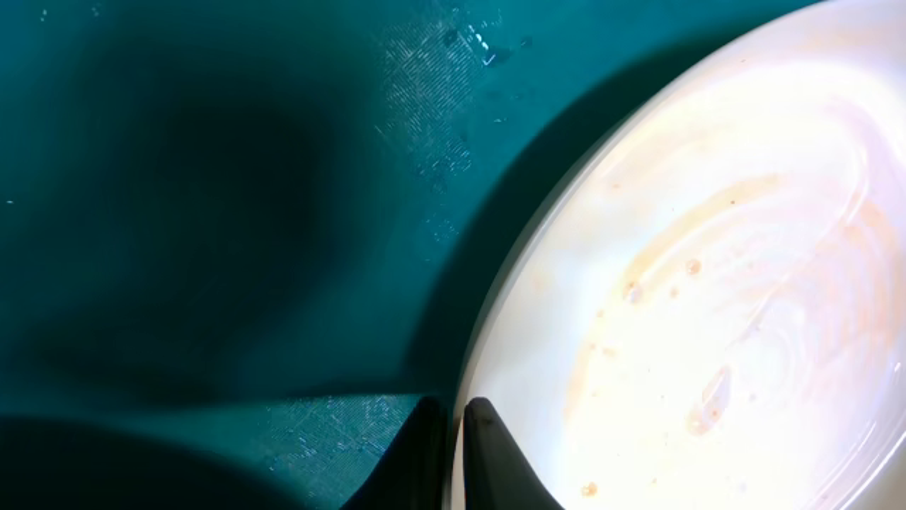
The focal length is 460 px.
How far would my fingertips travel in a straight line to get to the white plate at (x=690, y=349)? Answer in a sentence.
Measured at the fingertips, my distance to the white plate at (x=690, y=349) is 6.5 centimeters.

